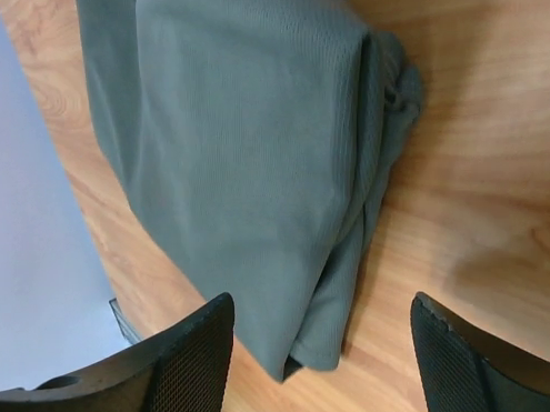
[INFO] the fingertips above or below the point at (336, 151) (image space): below
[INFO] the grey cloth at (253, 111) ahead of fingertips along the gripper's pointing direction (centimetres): 5.3
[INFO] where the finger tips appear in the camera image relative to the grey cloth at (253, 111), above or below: below
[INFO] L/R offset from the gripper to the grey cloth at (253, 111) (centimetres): left 2.4
